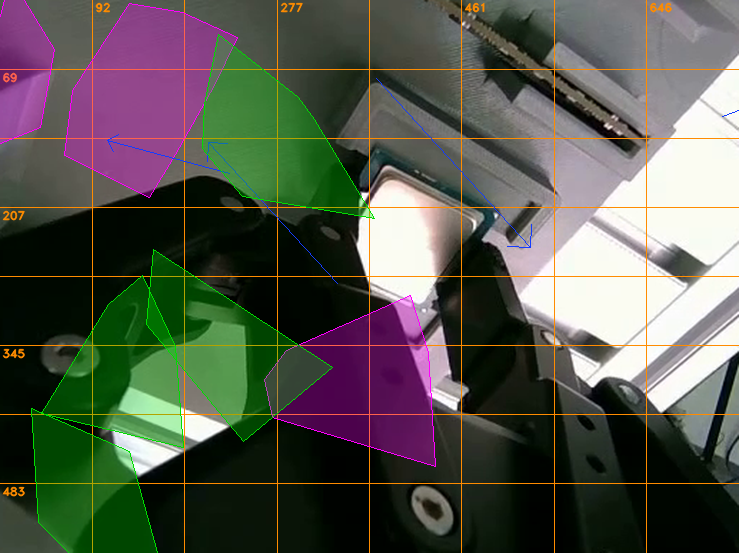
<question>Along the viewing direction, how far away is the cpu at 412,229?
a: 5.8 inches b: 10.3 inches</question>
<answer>a: 5.8 inches</answer>
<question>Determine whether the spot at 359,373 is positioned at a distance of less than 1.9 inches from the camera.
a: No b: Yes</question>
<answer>a: No</answer>
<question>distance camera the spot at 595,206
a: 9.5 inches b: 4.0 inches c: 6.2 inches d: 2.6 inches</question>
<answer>c: 6.2 inches</answer>
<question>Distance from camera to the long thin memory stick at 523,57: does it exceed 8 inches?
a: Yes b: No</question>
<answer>b: No</answer>
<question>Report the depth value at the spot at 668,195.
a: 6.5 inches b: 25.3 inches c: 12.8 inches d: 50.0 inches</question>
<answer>a: 6.5 inches</answer>
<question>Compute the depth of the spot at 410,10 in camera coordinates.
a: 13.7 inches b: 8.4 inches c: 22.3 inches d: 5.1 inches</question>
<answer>d: 5.1 inches</answer>
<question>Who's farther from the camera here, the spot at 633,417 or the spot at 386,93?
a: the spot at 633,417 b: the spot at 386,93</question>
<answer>b: the spot at 386,93</answer>
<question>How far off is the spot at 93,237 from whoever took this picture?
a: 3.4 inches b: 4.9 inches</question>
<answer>a: 3.4 inches</answer>
